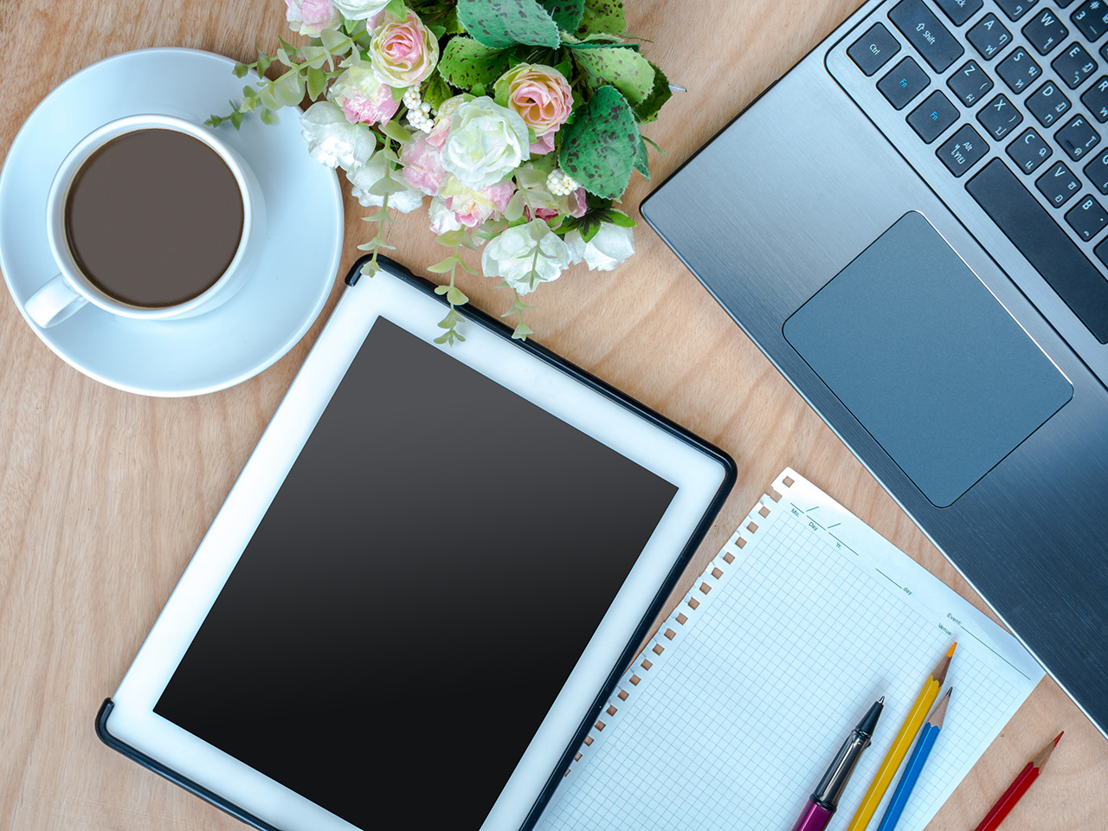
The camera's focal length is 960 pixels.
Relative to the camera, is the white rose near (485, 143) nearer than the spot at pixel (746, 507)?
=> Yes.
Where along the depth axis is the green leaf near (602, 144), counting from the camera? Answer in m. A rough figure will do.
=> About 0.33 m from the camera.
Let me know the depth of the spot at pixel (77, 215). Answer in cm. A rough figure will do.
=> Roughly 41 cm.
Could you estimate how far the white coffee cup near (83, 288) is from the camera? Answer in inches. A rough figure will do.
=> It's roughly 16 in from the lens.
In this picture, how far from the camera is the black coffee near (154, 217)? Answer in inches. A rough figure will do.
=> I'd estimate 17 in.
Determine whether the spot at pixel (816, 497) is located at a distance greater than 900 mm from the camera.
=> No.
